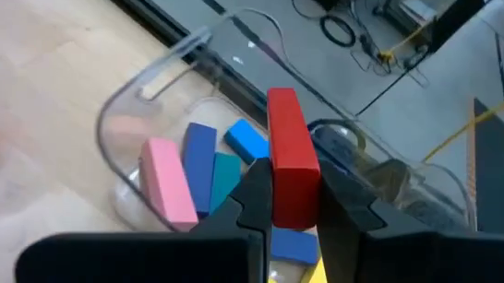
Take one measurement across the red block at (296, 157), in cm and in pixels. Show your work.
True size ~ 1.4 cm
Edge pixels: (271, 159), (315, 157)
Apparent size = sqrt((315 - 271)**2 + (159 - 157)**2) = 44 px
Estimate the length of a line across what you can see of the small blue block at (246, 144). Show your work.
True size ~ 2.7 cm
Edge pixels: (238, 153), (258, 133)
Apparent size = sqrt((258 - 238)**2 + (153 - 133)**2) = 28 px
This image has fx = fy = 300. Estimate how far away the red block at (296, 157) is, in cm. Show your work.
Distance = focal length * true size / apparent size = 300 * 1.4 / 44 = 9.5 cm
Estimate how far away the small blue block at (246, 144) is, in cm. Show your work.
Distance = focal length * true size / apparent size = 300 * 2.7 / 28 = 28.9 cm
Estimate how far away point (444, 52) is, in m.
2.91
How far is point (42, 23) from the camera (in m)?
0.26
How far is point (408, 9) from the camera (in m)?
2.60
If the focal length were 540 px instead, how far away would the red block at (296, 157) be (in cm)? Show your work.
Distance = focal length * true size / apparent size = 540 * 1.4 / 44 = 17.2 cm
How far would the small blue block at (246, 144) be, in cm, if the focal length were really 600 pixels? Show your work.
Distance = focal length * true size / apparent size = 600 * 2.7 / 28 = 57.9 cm
